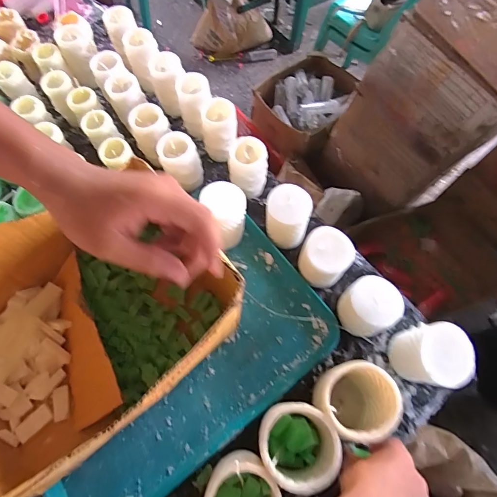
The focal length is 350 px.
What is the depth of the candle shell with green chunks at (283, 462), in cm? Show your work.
Edges: (300, 402), (300, 496)
Real size: about 11.7 cm
Size in pixels = 496 - 402 = 94 px
Distance = focal length * real size / size in pixels = 350 * 11.7 / 94 = 43.6 cm
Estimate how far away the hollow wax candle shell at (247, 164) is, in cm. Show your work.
Edges: (248, 136), (248, 199)
Real size: about 11.1 cm
Size in pixels = 199 - 136 = 63 px
Distance = focal length * real size / size in pixels = 350 * 11.1 / 63 = 61.7 cm
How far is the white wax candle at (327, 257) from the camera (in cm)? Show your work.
Edges: (344, 233), (305, 280)
Real size: about 9.4 cm
Size in pixels = sqrt((344 - 305)^2 + (280 - 233)^2) = 61 px
Distance = focal length * real size / size in pixels = 350 * 9.4 / 61 = 53.9 cm
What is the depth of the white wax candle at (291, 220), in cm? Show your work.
Edges: (288, 183), (288, 250)
Real size: about 11.2 cm
Size in pixels = 250 - 183 = 67 px
Distance = focal length * real size / size in pixels = 350 * 11.2 / 67 = 58.5 cm
